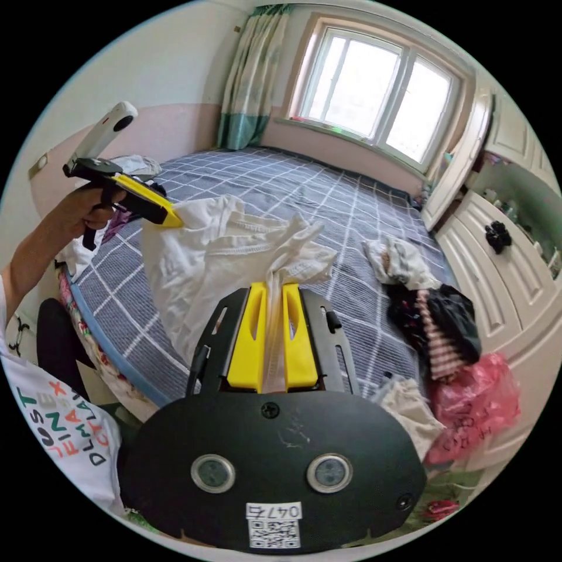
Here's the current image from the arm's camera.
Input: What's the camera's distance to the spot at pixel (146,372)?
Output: 23.3 centimeters
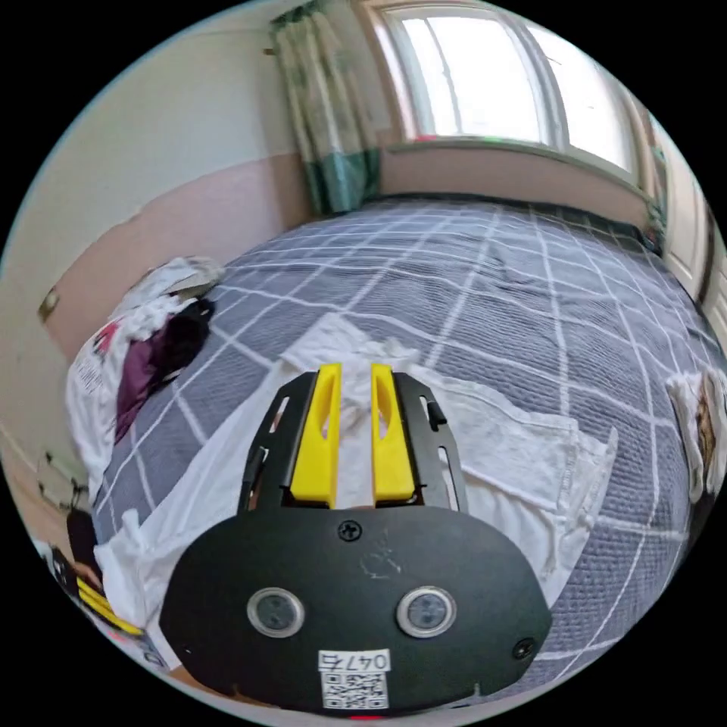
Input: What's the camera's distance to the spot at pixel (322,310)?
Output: 35.8 centimeters
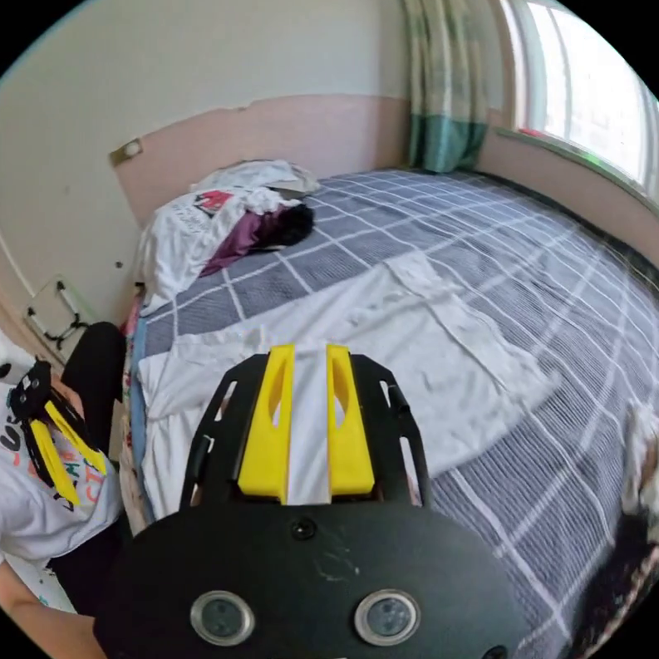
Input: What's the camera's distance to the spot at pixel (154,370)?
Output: 33.8 centimeters
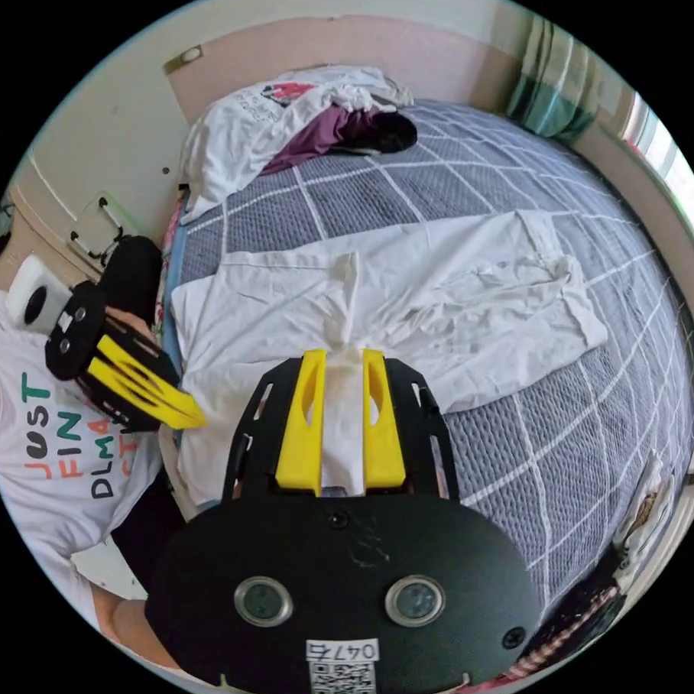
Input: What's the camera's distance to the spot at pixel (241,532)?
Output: 3.8 centimeters
